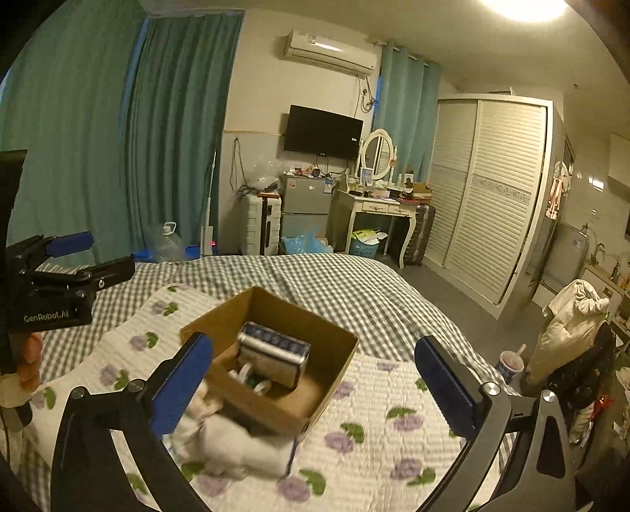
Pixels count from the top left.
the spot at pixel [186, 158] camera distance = 178.6 centimeters
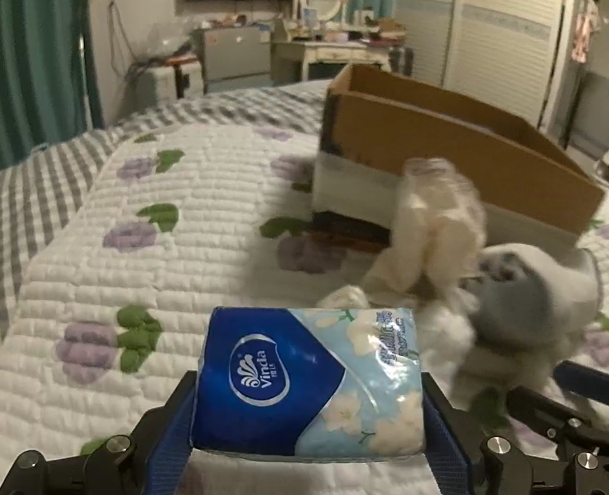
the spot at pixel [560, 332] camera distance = 15.0 centimeters
